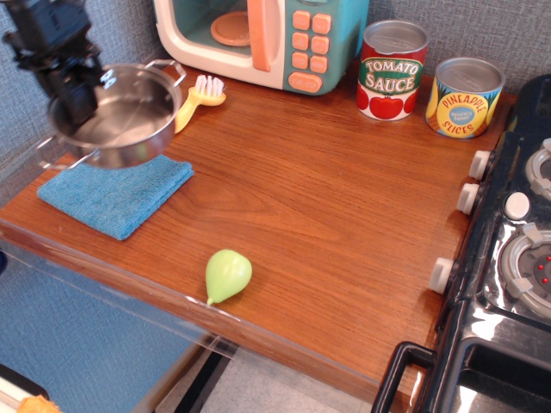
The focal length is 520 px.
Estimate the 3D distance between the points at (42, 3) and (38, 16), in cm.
1.0
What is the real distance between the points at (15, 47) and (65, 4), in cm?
6.9
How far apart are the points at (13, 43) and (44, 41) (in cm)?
4.7
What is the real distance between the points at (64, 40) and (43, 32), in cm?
1.8
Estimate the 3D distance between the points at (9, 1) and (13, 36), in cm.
6.9
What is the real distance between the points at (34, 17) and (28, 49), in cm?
3.6
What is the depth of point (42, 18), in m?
0.370
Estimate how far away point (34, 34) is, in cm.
37.7
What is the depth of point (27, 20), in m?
0.369
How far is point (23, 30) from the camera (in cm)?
38.0
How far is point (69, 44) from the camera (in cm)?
38.8
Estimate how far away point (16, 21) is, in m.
0.377
